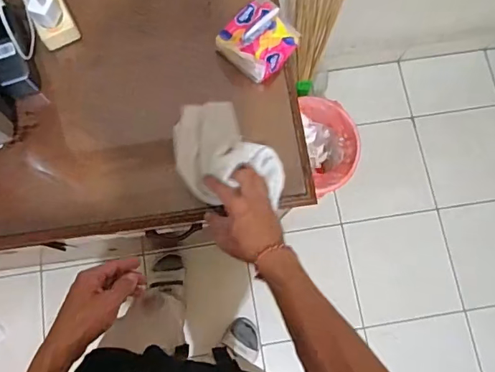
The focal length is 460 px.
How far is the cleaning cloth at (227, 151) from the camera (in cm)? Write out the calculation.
Opposite edges: (174, 159), (280, 159)
True span: about 15.7 cm
Span in the image = 280 - 174 = 106 px
Depth = focal length * true span / span in the image = 460 * 15.7 / 106 = 68.1 cm
